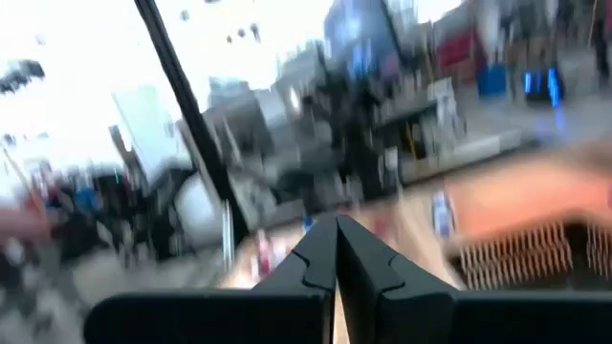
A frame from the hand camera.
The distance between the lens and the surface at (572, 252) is 347 mm.
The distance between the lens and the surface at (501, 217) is 513 mm.
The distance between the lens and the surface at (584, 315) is 34 mm.
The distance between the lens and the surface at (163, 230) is 948 mm.
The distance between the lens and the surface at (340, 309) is 433 mm.
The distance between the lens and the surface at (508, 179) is 527 mm.
